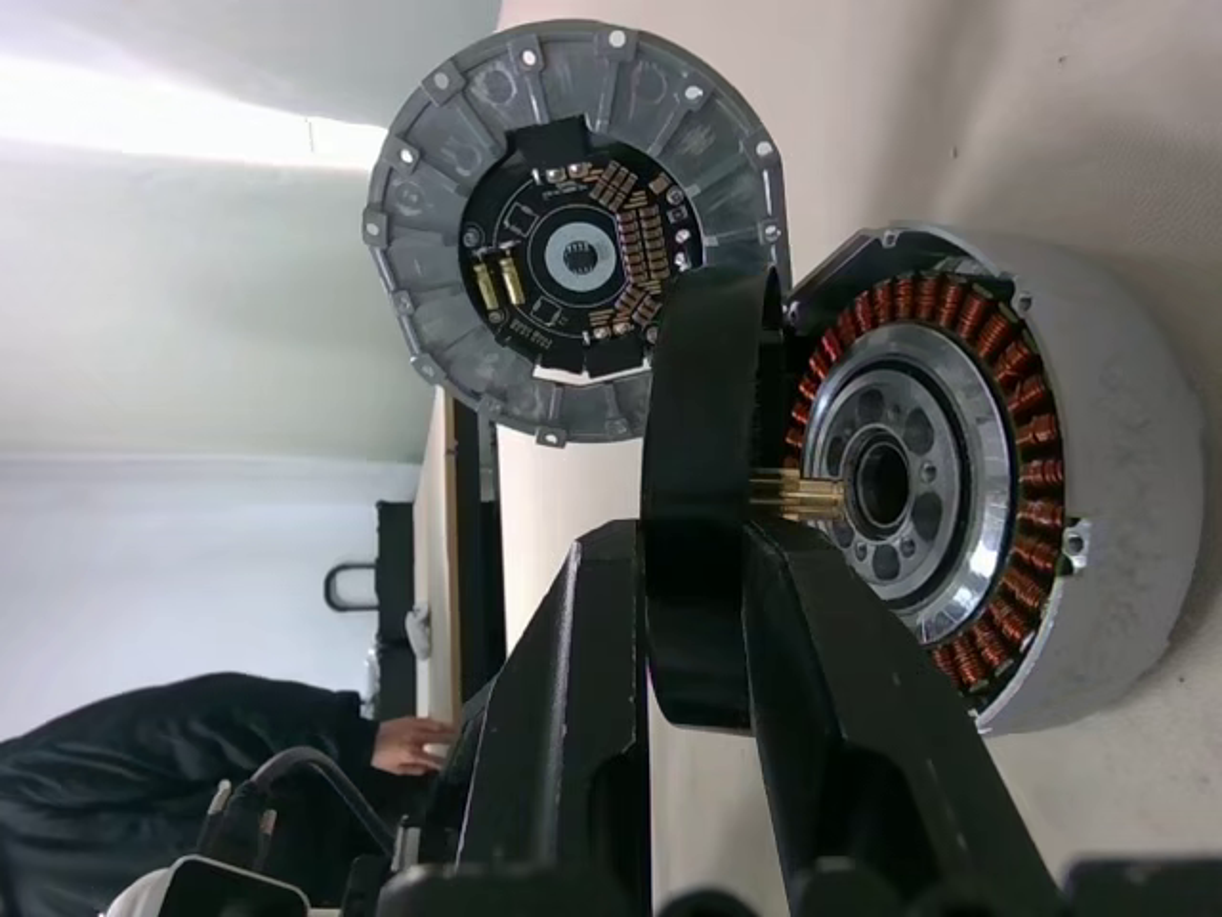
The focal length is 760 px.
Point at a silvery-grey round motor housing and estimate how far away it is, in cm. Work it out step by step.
Pixel: (575, 163)
Edge pixels: (421, 371), (713, 71)
Size in the image = sqrt((713 - 421)^2 + (371 - 71)^2) = 419 px
Actual size ≈ 9.2 cm
Depth = focal length * actual size / size in the image = 760 * 9.2 / 419 = 16.7 cm
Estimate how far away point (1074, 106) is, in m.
0.14
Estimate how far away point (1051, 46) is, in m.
0.14
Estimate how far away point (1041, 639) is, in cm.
10.8
